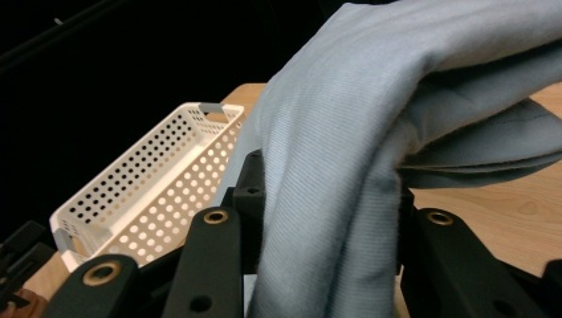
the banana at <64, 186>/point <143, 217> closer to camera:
no banana in this image
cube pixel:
can't see any cube
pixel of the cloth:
<345, 164>
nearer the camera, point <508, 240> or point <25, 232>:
point <508, 240>
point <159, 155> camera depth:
55.2 cm
